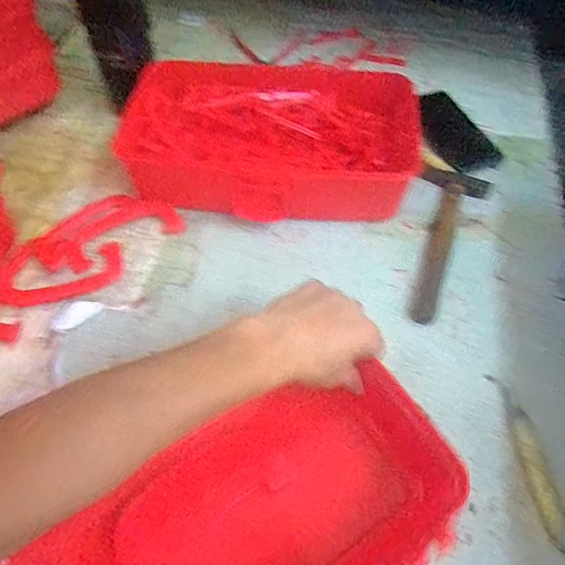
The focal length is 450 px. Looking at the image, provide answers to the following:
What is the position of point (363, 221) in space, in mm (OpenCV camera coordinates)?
(100, -76, 566)

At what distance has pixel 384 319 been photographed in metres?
0.494

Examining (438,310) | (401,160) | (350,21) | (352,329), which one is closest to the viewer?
(352,329)

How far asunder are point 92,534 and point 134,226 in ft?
1.084

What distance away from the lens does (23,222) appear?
1.796 feet

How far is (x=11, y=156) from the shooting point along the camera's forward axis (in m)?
0.632

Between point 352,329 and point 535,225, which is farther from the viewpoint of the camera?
point 535,225

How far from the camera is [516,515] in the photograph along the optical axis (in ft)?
1.260

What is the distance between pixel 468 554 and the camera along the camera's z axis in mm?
371

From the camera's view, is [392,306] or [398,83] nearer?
[392,306]

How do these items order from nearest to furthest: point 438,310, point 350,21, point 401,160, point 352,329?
point 352,329, point 438,310, point 401,160, point 350,21

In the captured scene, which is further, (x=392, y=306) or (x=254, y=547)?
(x=392, y=306)

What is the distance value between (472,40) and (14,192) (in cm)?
76.8

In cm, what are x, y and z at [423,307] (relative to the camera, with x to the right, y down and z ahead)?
(15.4, 2.8, 49.7)

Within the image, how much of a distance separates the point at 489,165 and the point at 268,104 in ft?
1.008

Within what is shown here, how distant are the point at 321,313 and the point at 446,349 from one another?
0.602 feet

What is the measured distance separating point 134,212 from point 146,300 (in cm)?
12.2

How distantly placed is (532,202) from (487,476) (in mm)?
346

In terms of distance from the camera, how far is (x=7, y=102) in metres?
0.614

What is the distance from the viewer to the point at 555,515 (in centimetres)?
38.4

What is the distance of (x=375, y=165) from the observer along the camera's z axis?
56.7 centimetres

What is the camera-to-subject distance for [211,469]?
16.09 inches

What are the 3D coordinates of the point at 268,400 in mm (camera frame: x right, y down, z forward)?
(-13, 111, 430)
